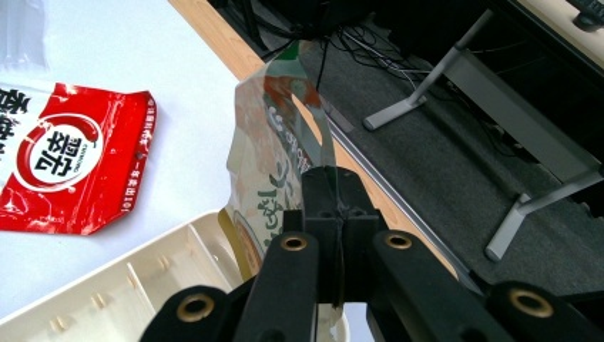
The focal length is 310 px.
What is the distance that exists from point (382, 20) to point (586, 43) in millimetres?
1429

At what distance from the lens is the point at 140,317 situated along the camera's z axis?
0.240m

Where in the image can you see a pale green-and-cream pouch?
(275, 151)

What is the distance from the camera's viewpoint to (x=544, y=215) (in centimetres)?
159.0

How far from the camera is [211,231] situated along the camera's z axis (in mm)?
263

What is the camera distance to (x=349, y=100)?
1553 millimetres

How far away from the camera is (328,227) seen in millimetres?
79

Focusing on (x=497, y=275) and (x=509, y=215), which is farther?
(x=509, y=215)

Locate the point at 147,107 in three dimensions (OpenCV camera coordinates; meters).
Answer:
(-0.163, -0.067, 0.327)

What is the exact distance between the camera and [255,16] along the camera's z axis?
158.2cm

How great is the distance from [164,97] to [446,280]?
37.1 centimetres

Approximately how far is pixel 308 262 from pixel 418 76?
80.36 inches

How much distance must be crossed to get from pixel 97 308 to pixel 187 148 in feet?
0.550

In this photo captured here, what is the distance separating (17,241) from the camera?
242mm

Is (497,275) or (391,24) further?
(391,24)

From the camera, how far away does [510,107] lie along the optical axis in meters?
1.370

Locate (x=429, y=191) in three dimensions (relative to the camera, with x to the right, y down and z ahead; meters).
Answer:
(0.582, 0.094, 1.408)

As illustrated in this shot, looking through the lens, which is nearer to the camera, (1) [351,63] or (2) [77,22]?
(2) [77,22]
